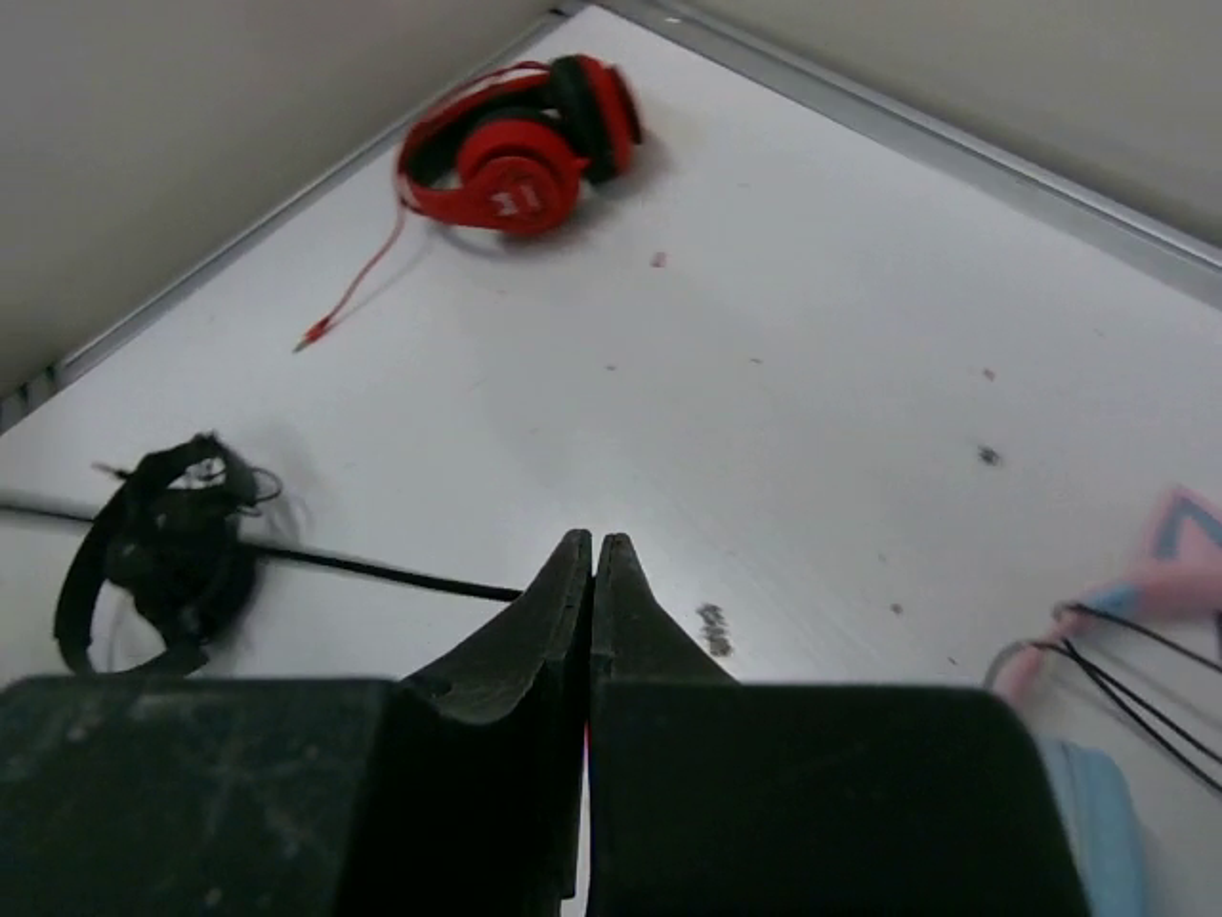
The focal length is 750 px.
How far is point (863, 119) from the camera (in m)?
0.543
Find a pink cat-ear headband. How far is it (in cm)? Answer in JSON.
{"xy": [1173, 581], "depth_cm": 31.0}
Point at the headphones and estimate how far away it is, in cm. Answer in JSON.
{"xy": [531, 128], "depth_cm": 50.5}
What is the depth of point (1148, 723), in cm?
30.8
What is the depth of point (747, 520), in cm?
40.6
